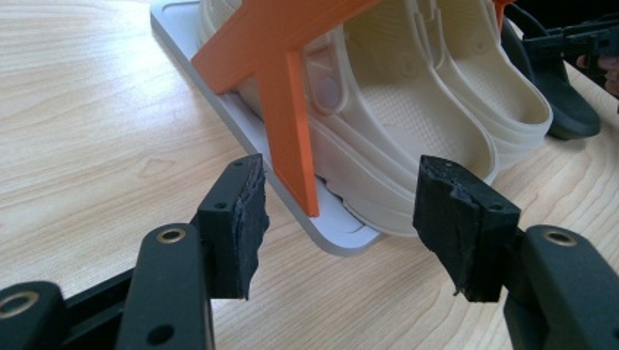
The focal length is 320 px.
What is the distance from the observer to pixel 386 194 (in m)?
0.166

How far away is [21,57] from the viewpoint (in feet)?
0.661

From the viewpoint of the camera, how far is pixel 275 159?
185mm

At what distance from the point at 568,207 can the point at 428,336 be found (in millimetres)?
202

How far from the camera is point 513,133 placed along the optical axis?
20.9 cm

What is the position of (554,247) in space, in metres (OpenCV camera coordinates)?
(0.050, 0.015, 0.064)

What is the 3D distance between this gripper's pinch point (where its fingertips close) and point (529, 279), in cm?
6.1

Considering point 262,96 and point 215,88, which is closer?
point 262,96

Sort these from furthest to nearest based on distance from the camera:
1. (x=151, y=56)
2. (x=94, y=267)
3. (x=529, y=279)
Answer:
(x=151, y=56) > (x=94, y=267) > (x=529, y=279)

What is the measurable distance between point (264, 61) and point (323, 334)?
0.140m

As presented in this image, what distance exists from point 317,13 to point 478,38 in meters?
0.203

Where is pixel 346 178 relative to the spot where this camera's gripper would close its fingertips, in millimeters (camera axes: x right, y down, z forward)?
(11, -4, 68)

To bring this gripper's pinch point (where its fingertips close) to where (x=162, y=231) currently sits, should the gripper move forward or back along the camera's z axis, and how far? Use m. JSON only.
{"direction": "back", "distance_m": 0.040}

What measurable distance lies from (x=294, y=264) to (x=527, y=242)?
0.127 m

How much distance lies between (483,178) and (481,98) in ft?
0.241

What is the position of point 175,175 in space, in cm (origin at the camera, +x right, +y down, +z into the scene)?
(-7.8, 0.1, 18.6)

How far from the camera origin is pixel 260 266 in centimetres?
17.0

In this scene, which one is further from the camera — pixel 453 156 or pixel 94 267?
pixel 453 156

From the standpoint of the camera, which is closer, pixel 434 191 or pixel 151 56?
pixel 434 191

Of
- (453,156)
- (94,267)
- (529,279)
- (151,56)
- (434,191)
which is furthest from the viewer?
(151,56)

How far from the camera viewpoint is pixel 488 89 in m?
0.262

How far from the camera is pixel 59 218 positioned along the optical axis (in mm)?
154

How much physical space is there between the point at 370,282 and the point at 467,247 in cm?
11.4

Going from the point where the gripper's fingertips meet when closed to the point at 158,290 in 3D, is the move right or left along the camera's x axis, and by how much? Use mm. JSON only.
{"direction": "left", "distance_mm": 37}

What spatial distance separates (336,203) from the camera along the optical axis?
196mm

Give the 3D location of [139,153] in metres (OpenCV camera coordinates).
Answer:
(-0.100, -0.012, 0.187)

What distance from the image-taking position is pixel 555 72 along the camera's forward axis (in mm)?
373
